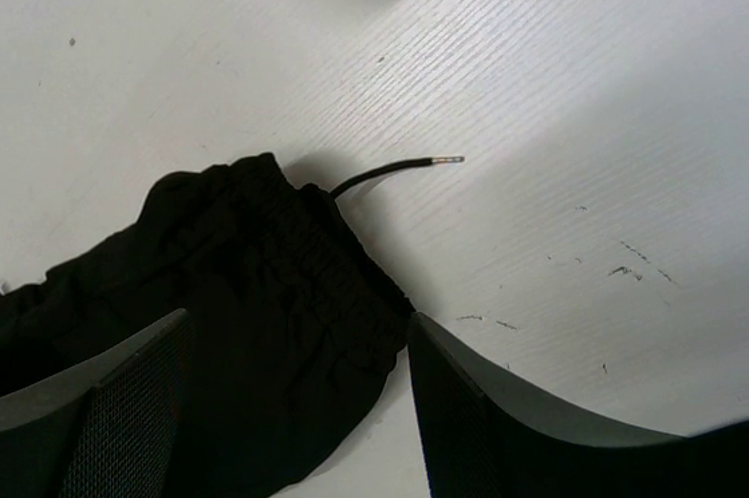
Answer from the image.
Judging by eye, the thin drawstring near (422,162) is 30.8 centimetres from the camera.
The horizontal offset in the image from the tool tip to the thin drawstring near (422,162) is 6.5 centimetres to the right.
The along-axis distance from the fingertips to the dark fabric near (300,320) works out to 9.7 centimetres.
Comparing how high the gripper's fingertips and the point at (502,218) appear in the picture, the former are lower.
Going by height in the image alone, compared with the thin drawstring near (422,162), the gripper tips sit lower.
